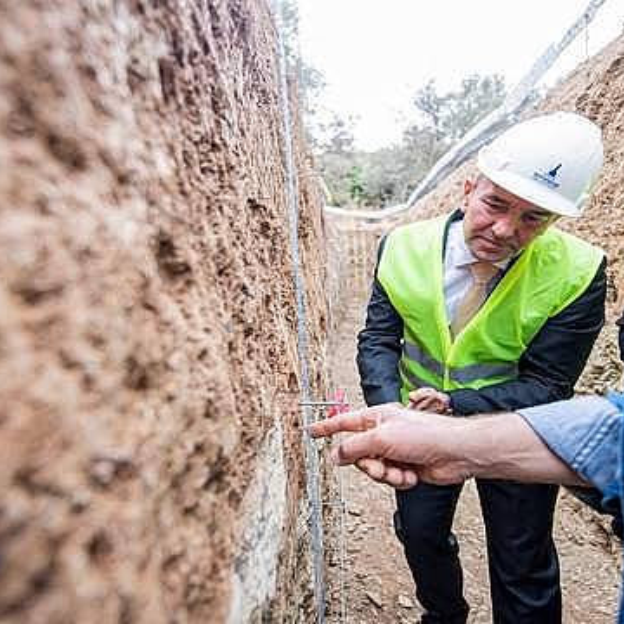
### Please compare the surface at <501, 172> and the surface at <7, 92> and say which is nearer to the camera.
the surface at <7, 92>

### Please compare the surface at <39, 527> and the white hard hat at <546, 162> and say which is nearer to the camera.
the surface at <39, 527>

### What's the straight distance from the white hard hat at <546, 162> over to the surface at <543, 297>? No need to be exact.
0.24 m

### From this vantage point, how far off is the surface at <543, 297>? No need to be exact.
1.19 m

